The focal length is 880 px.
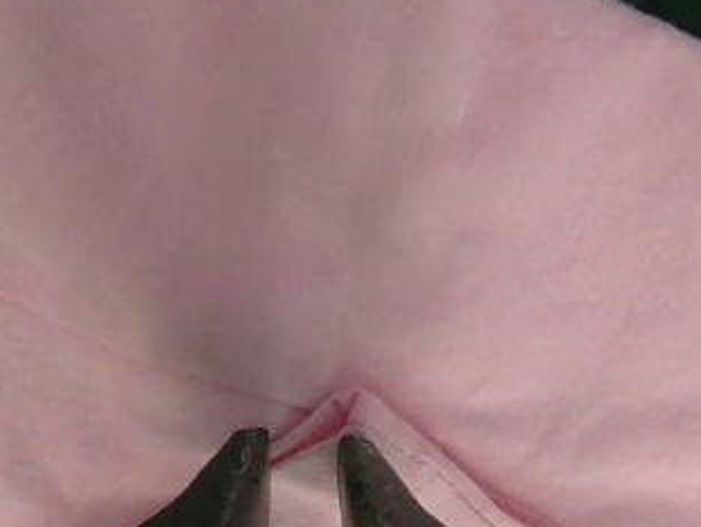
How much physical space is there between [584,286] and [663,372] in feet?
0.087

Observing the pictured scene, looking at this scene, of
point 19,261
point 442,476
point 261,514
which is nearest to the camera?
point 261,514

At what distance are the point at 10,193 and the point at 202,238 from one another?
3.0 cm

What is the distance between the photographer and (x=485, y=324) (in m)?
0.157

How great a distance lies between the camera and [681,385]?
17.0 centimetres

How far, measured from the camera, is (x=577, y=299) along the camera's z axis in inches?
6.28

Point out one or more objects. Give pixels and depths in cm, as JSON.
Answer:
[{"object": "light pink t-shirt", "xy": [270, 132], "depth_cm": 13.9}]

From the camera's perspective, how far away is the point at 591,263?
15.7 centimetres

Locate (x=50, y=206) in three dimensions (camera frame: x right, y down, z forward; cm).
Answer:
(-4.7, -0.9, 13.6)

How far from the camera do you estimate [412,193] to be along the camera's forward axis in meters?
0.145

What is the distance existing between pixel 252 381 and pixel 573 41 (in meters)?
0.076

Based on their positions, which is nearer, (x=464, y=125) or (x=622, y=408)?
(x=464, y=125)

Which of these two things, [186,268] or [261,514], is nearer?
[261,514]

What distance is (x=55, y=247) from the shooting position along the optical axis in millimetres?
139

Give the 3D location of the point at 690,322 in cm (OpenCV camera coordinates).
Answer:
(6.3, 1.1, 16.5)

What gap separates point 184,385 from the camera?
0.153 meters

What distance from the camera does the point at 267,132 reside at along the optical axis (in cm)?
13.9

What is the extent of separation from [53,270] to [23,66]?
0.104 ft
